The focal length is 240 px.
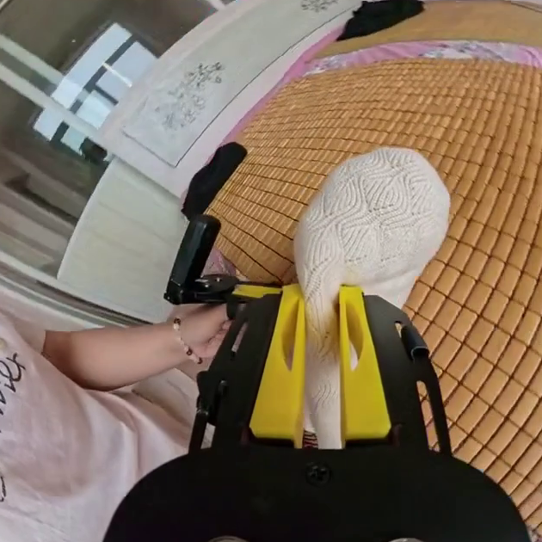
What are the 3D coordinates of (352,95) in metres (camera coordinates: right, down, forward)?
(0.241, -0.585, 0.656)

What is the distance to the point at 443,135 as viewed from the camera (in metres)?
0.379

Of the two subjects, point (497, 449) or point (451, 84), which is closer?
point (497, 449)

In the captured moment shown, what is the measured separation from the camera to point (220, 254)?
2.389 ft

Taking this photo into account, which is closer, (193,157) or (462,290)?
(462,290)

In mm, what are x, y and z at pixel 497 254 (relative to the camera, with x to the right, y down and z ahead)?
(316, -29, 244)

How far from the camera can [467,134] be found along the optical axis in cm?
34.0

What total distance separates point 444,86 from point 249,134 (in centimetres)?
82.6

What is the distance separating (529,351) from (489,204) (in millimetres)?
235

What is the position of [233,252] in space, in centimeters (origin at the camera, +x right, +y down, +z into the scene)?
(-10.4, -5.1, 67.5)

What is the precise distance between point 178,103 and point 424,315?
4.709 feet

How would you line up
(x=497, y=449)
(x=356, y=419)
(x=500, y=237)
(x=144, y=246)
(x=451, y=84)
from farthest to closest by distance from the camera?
(x=144, y=246) > (x=451, y=84) > (x=500, y=237) > (x=497, y=449) > (x=356, y=419)

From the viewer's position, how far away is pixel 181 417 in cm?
34.8

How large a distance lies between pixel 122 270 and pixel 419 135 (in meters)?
1.716

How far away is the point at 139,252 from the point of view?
1491 millimetres

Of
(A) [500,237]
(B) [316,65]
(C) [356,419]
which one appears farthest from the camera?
(B) [316,65]

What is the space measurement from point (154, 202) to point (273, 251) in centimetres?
115.6

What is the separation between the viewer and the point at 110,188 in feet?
4.058

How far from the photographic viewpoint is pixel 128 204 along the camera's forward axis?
132.7 centimetres

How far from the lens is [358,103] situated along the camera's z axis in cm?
61.4

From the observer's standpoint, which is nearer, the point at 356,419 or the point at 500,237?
the point at 356,419

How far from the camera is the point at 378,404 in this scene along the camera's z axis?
58mm

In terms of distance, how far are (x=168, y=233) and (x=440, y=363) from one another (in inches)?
62.51
